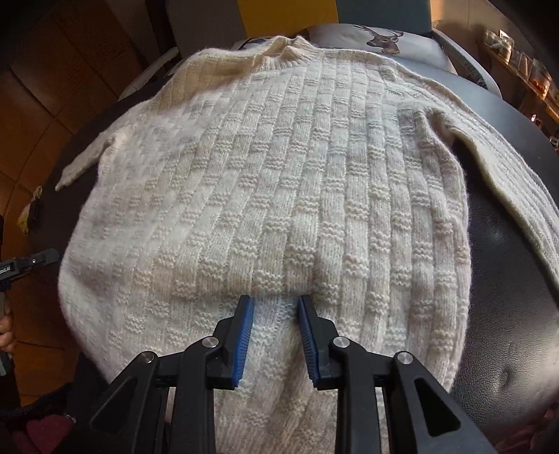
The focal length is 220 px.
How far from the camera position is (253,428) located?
0.091 m

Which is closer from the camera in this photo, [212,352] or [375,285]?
[212,352]

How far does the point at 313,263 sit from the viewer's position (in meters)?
0.121

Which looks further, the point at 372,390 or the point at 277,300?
the point at 277,300

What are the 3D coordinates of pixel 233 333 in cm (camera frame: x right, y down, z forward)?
(-1.8, 3.9, 8.8)

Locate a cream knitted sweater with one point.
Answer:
(279,174)

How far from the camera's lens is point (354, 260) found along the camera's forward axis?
118 mm

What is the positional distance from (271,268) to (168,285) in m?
0.069

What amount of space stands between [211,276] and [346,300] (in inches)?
3.16

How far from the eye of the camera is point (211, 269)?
0.414ft

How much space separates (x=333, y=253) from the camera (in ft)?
0.396

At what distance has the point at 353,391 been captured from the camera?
0.053m

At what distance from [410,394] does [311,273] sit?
0.084 meters

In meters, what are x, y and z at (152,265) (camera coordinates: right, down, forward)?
(-0.085, 0.015, 0.131)

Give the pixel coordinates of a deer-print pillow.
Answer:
(380, 36)

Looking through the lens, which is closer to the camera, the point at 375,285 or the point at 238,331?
the point at 238,331

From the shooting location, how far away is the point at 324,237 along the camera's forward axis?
0.125 m

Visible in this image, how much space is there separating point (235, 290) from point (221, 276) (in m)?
0.012

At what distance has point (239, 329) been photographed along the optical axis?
3.55 inches

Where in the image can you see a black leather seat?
(506,279)
